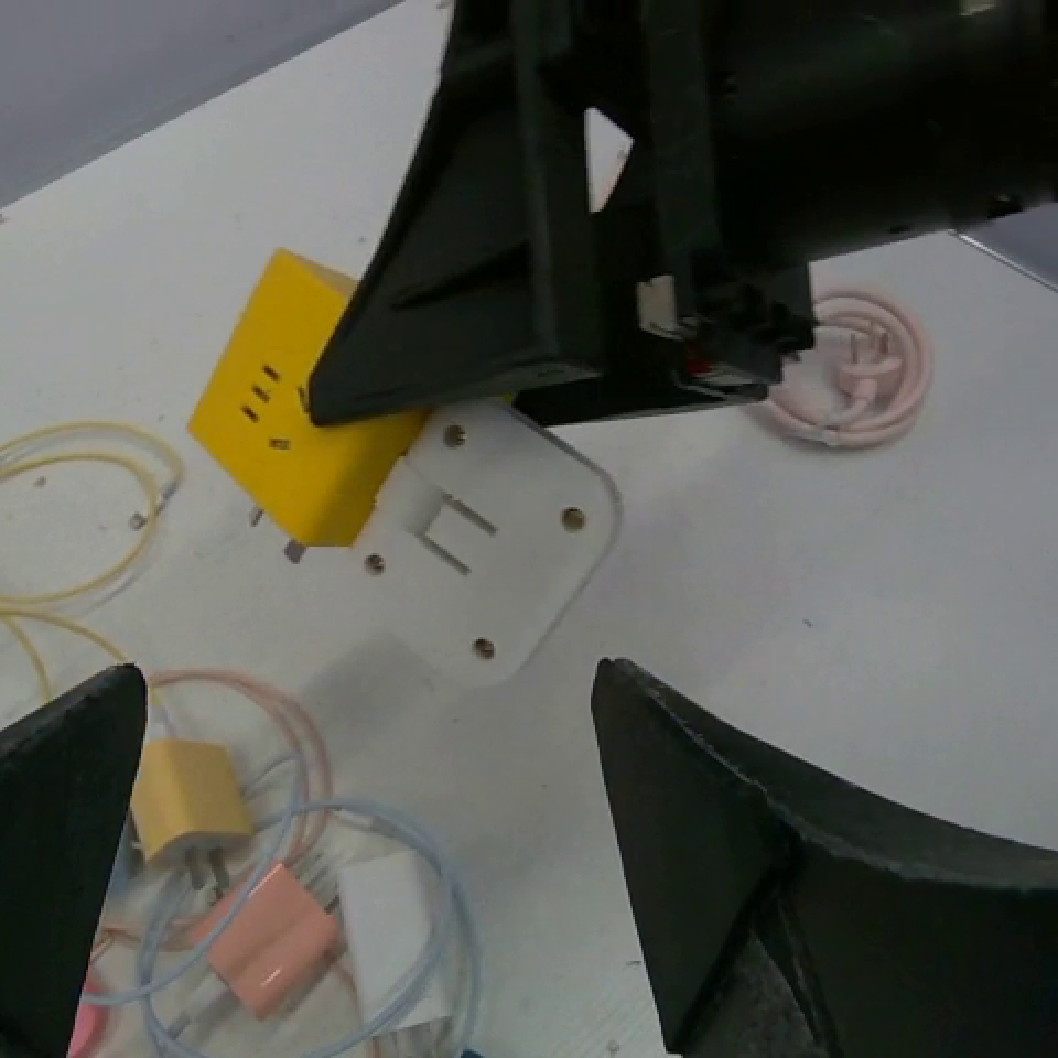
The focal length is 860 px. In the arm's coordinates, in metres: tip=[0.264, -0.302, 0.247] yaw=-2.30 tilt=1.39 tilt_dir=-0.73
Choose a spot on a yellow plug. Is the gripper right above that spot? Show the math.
Yellow plug: pixel (188, 803)
Where the gripper would land: (398, 873)
Error right in the picture ~ -0.081 m
Error up in the picture ~ 0.027 m
Picture right, in the arm's axes = (cos(yaw), sin(yaw)) = (cos(-2.30), sin(-2.30)) = (-0.666, -0.746)
Picture up, in the arm's axes = (-sin(yaw), cos(yaw)) = (0.746, -0.666)
Move = error right * picture right + error up * picture up = -0.081 * (-0.666, -0.746) + 0.027 * (0.746, -0.666) = (0.074, 0.042) m
Target = tip + move = (0.264, -0.302) + (0.074, 0.042) = (0.338, -0.260) m
Distance to move = sqrt(0.074**2 + 0.042**2) = 0.085 m
Lined up (within 0.02 m)? 0.085 >= 0.02, so no
